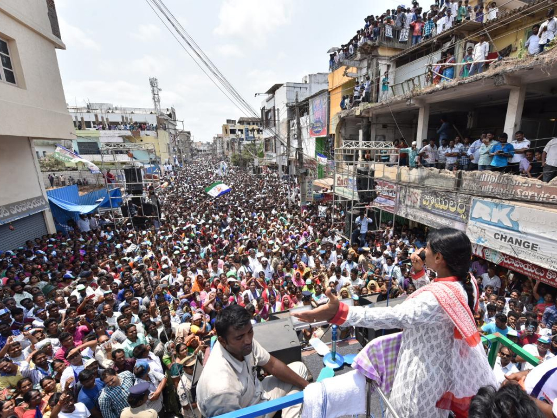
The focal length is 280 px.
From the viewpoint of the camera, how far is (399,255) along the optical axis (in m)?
7.98

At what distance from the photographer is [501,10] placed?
10.1 m

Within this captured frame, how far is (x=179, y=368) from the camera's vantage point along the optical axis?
12.9 ft

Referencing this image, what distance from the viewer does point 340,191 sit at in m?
13.6

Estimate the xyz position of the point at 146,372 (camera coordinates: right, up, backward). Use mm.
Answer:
(-1708, -2117, -3561)

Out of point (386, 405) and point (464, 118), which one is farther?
point (464, 118)

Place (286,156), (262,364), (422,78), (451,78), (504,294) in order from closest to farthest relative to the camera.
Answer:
(262,364) → (504,294) → (451,78) → (422,78) → (286,156)

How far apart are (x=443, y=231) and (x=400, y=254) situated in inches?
277

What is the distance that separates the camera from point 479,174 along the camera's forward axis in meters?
7.45

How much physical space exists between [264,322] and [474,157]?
8.11 meters

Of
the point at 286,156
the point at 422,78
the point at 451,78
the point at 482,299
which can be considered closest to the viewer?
the point at 482,299

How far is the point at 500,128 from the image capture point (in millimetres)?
10664

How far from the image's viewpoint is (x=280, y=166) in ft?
84.4

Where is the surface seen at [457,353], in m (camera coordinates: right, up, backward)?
(0.99, -0.80, -1.53)

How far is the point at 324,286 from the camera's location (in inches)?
270

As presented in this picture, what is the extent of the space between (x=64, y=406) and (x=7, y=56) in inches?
464

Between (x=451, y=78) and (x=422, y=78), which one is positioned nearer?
(x=451, y=78)

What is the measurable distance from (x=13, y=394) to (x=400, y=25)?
59.2 feet

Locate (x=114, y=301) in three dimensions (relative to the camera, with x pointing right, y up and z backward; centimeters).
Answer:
(-326, -184, -549)

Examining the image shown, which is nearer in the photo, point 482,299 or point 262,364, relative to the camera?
point 262,364

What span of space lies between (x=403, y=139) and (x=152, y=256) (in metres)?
12.7

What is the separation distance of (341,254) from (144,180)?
11318mm

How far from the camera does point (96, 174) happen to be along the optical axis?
893 inches
